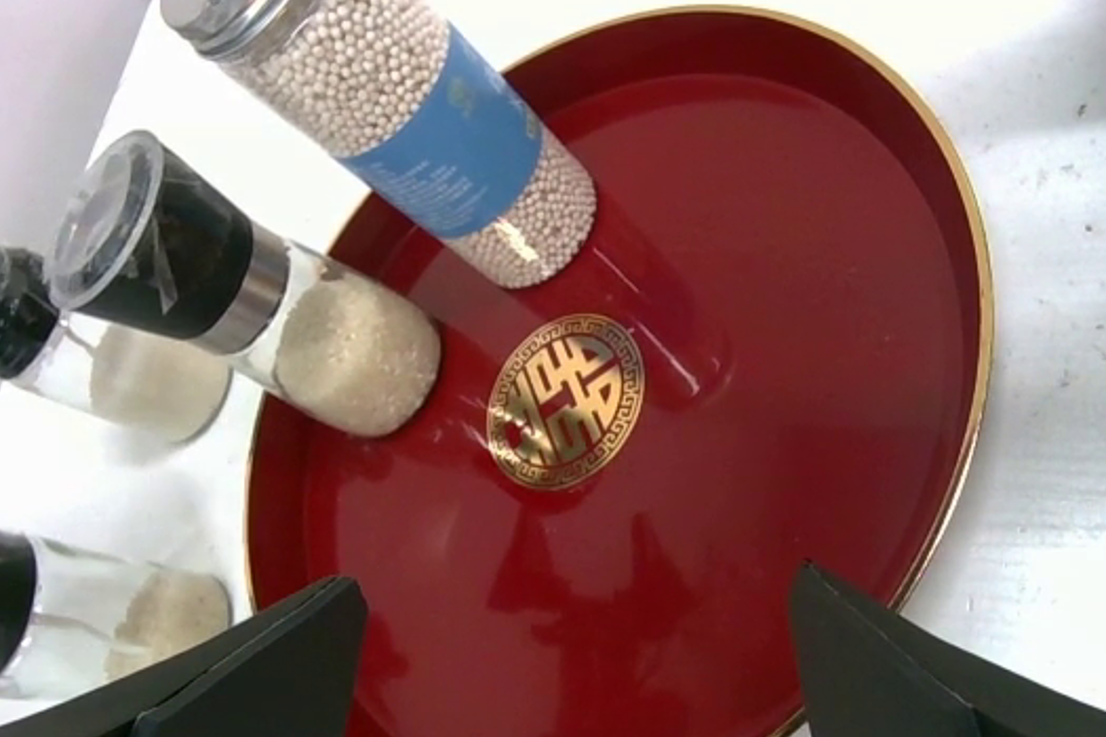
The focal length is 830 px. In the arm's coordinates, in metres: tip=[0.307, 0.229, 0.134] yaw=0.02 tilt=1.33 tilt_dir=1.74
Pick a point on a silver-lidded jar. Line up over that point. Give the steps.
Silver-lidded jar: at (161, 255)
Spot straight below the gripper: (795, 681)
Gap right in the picture ≈ -0.138 m
Gap up in the picture ≈ 0.123 m
Picture right, in the arm's axes = (cos(yaw), sin(yaw)) = (cos(0.02), sin(0.02)) = (1.000, 0.020)
Picture up, in the arm's axes = (-sin(yaw), cos(yaw)) = (-0.020, 1.000)
Move = gap right × picture right + gap up × picture up = -0.138 × (1.000, 0.020) + 0.123 × (-0.020, 1.000) = (-0.140, 0.120) m
Target = tip + move = (0.307, 0.229) + (-0.140, 0.120) = (0.167, 0.349) m
Distance to move = √((-0.140)² + 0.120²) = 0.184 m
Lined up before the move (within 0.02 m)? 0.184 ≥ 0.02, so no
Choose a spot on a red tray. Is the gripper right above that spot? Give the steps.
Red tray: at (774, 306)
Spot straight below the gripper: (795, 681)
Gap right in the picture ≈ 0.009 m (measured in the arm's xy plane; from this camera angle, the point appears left of the landing spot)
Gap up in the picture ≈ 0.120 m
Picture right, in the arm's axes = (cos(yaw), sin(yaw)) = (cos(0.02), sin(0.02)) = (1.000, 0.020)
Picture up, in the arm's axes = (-sin(yaw), cos(yaw)) = (-0.020, 1.000)
Move = gap right × picture right + gap up × picture up = 0.009 × (1.000, 0.020) + 0.120 × (-0.020, 1.000) = (0.007, 0.120) m
Target = tip + move = (0.307, 0.229) + (0.007, 0.120) = (0.314, 0.349) m
Distance to move = √(0.007² + 0.120²) = 0.120 m
Lined up (within 0.02 m)? 0.120 ≥ 0.02, so no
